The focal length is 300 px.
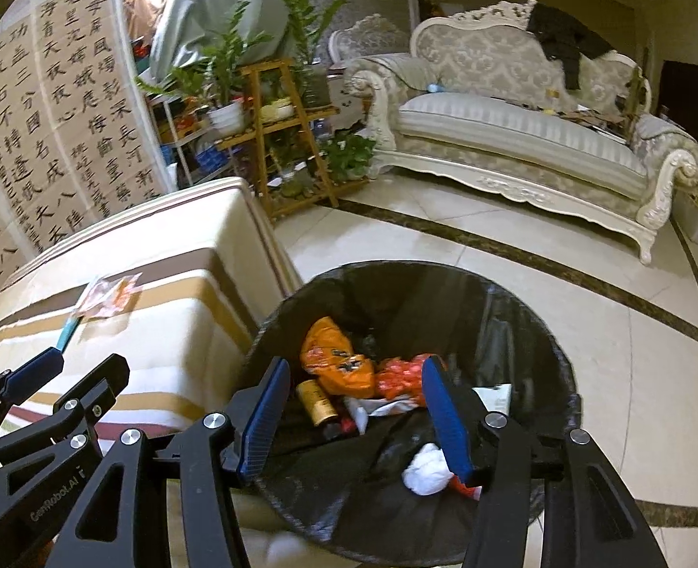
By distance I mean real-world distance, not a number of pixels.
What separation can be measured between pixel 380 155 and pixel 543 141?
2.786 feet

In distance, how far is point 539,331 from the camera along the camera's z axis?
22.1cm

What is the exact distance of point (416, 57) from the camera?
1481 millimetres

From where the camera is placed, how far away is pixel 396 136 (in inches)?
54.93

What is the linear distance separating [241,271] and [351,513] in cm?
24.4

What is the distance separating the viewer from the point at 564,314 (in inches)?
33.09

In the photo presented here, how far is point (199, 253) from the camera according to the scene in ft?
0.78

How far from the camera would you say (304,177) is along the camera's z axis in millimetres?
1385

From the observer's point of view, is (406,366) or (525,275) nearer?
(406,366)

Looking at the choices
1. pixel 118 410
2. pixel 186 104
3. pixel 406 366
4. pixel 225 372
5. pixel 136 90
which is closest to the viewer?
pixel 118 410

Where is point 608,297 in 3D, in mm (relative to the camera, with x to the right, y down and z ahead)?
(1027, 47, 849)

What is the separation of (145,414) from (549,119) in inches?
59.98

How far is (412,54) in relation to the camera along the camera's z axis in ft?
5.33

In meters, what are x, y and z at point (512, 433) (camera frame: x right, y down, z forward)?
(0.044, 0.040, 0.064)

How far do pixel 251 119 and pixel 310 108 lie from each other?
0.26 meters

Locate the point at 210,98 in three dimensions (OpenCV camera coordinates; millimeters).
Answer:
(-612, -816, 1024)

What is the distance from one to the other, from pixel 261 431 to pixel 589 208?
150.9 centimetres

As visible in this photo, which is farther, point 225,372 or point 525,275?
point 525,275

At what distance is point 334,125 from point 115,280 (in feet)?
7.78

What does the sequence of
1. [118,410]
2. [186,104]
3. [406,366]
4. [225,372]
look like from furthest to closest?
[186,104]
[406,366]
[225,372]
[118,410]

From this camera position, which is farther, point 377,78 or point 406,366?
point 377,78

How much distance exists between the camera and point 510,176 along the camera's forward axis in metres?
1.18

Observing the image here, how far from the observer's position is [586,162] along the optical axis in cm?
87.4
